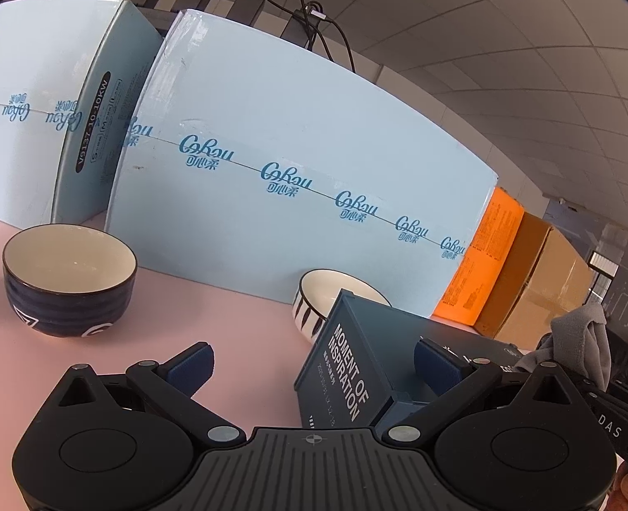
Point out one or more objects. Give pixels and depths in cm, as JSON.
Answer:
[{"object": "pink table", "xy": [240, 314], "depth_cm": 31.9}]

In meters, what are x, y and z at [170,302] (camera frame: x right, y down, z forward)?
(-0.143, 0.046, 0.282)

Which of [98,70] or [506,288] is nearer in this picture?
[98,70]

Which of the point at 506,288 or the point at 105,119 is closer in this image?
the point at 105,119

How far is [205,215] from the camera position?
313 millimetres

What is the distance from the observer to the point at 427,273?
17.09 inches

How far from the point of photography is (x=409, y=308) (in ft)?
1.482

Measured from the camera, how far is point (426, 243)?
412 mm

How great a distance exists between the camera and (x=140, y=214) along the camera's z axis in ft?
0.952

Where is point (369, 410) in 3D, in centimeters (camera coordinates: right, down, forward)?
(2.7, 7.5, 13.5)

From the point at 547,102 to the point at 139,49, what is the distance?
141.05 inches

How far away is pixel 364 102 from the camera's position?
1.034 ft

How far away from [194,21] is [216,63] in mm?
58

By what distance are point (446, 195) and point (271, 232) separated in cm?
24.2

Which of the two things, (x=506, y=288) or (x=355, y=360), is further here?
(x=506, y=288)

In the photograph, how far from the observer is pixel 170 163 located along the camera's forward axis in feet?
0.923

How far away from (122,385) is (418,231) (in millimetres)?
388

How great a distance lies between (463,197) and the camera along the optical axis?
1.322ft
